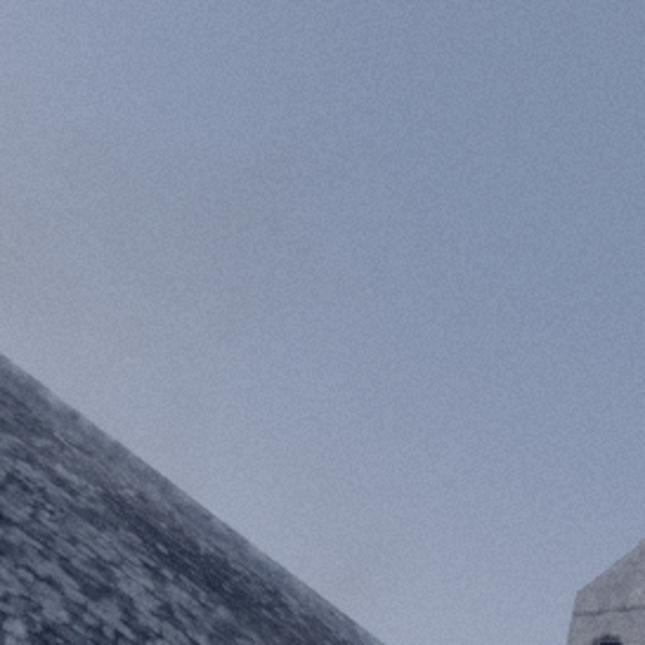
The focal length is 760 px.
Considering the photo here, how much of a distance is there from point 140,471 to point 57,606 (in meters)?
2.95

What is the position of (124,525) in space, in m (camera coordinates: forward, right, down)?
(7.72, -1.95, 1.96)

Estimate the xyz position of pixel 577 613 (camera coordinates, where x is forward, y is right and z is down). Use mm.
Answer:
(12525, 4049, 4535)

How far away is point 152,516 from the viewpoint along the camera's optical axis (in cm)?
831

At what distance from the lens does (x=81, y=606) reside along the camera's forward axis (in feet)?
20.2

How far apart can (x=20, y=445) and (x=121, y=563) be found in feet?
5.15

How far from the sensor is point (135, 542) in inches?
300

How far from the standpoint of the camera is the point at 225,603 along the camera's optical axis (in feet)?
25.9

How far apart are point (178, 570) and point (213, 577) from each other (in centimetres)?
55

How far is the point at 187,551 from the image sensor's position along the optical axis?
27.0 ft

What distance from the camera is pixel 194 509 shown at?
29.7 feet

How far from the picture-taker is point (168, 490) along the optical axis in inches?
353

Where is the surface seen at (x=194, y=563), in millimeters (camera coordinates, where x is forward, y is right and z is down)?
(8135, -1318, 2443)

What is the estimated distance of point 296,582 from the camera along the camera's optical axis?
940 cm

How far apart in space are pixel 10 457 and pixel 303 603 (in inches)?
152

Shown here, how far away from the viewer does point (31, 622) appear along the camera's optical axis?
18.3ft
